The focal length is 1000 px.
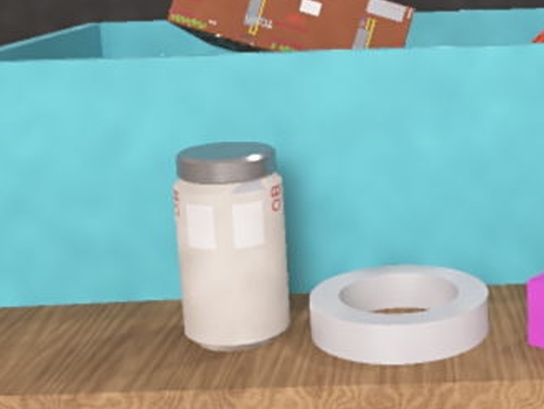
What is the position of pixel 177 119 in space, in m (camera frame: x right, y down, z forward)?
(-0.063, -0.058, 0.692)

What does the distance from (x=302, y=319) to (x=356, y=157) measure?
0.381ft

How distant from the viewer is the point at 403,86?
2.209 feet

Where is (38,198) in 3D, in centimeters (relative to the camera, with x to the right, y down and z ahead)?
(-15.8, -0.5, 71.4)

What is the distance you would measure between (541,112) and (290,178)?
0.179 metres

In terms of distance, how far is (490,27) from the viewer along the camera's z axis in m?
1.033

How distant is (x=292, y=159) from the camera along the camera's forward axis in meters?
0.692

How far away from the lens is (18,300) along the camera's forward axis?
734 millimetres

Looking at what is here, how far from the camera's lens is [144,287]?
2.376 ft

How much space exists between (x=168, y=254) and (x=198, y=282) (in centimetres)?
10.8

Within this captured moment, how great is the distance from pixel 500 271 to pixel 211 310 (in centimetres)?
21.5

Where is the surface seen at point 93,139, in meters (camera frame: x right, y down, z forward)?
(-0.120, -0.045, 0.701)

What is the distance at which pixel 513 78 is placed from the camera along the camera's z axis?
665 mm

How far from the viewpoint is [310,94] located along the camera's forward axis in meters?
0.680

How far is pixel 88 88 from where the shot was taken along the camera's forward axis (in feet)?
2.271

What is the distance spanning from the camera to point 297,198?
0.699 m
